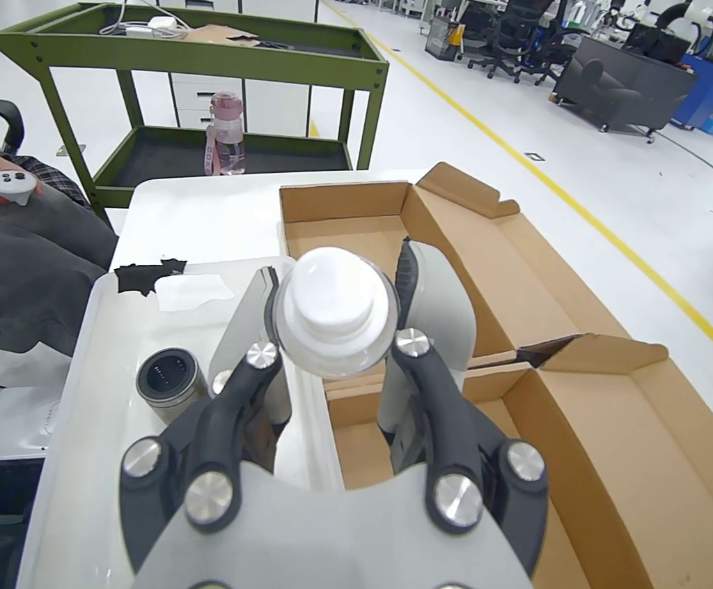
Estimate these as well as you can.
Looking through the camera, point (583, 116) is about 123.1 inches away.
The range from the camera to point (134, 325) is 14.5 inches.
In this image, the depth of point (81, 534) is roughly 10.4 inches.
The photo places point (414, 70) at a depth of 128.1 inches.
